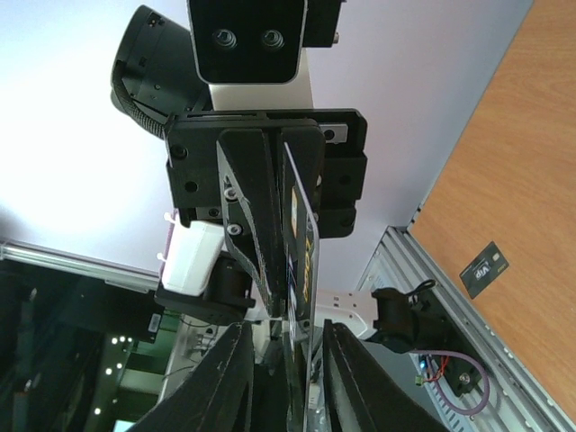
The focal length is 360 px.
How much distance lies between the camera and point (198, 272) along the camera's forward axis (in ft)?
1.390

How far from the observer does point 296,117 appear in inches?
7.06

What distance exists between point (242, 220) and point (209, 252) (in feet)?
0.784

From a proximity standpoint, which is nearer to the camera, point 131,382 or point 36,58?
point 36,58

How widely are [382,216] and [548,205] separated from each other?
1.284ft

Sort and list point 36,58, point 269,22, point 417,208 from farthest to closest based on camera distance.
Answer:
point 417,208, point 36,58, point 269,22

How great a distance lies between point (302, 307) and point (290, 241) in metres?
0.025

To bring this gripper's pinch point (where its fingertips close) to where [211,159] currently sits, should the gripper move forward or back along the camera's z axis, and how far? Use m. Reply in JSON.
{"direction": "forward", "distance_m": 0.075}

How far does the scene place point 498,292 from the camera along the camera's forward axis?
20.36 inches

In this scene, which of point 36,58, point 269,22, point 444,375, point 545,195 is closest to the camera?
point 269,22

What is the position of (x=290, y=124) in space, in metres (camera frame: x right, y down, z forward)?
(0.002, -0.041, 0.162)

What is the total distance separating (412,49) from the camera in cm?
68.3

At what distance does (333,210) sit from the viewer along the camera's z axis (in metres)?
0.193

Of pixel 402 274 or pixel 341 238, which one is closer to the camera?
pixel 402 274

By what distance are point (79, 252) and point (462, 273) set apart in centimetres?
79.8

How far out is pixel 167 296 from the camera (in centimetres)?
45.1

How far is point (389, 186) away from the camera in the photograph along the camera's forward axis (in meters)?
0.812

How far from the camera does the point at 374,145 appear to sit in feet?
2.514

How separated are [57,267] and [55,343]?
4.473 meters

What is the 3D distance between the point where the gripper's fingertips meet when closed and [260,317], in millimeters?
426

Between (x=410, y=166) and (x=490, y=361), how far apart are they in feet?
1.425

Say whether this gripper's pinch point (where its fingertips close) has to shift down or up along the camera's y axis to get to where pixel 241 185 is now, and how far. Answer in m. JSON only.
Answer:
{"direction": "up", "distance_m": 0.045}

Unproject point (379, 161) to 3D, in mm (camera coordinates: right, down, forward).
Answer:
(208, -115, 782)

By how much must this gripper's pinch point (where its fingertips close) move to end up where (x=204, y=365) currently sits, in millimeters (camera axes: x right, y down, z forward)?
(-16, -5, -28)

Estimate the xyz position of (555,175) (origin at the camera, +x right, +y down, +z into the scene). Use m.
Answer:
(0.369, -0.051, 0.478)

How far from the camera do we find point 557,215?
460 millimetres

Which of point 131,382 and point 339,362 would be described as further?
point 131,382
